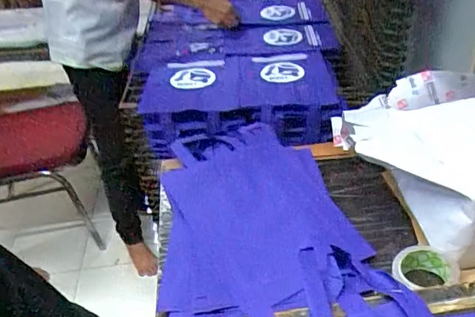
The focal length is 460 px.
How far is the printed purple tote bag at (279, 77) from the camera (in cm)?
125.2
